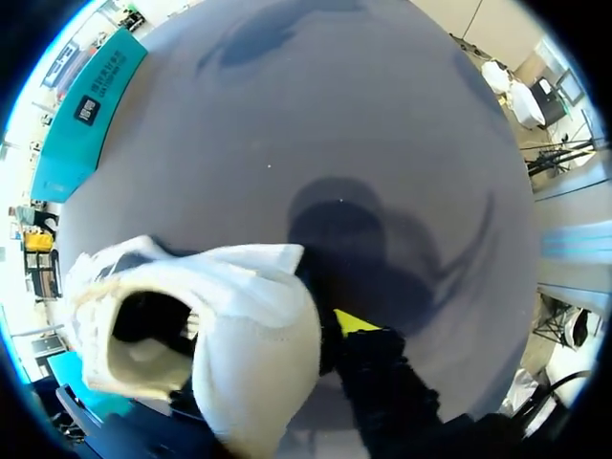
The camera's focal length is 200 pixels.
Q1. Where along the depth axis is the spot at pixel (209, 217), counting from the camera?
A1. The spot at pixel (209, 217) sits about 15.9 centimeters away.

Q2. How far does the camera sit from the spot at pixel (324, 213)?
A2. I'd estimate 14.8 centimeters.

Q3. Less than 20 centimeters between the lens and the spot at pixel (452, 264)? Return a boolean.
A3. True

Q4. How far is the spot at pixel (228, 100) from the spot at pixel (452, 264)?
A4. It's about 26.2 centimeters.

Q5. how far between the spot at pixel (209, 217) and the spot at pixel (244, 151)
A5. Straight line: 6.4 centimeters.

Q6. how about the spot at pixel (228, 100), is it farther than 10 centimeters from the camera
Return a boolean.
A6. True

